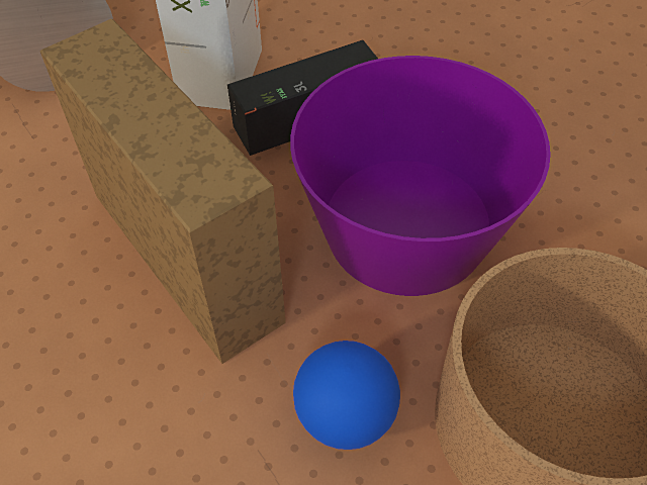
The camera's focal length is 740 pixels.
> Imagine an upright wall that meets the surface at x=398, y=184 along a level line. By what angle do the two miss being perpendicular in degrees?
0 degrees
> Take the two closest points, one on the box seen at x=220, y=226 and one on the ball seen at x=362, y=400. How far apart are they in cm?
2.9cm
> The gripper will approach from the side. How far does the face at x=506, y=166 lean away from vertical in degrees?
14 degrees
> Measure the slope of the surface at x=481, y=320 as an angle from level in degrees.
90 degrees
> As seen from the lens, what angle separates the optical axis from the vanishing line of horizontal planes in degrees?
53 degrees
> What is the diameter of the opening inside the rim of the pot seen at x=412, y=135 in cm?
10.0cm
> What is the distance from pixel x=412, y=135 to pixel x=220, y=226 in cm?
14.4cm
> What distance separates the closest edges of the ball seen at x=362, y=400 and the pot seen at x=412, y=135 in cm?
3.4cm
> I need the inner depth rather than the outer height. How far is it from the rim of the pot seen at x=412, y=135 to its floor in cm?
5.3cm
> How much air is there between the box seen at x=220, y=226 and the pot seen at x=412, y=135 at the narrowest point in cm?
2.3cm
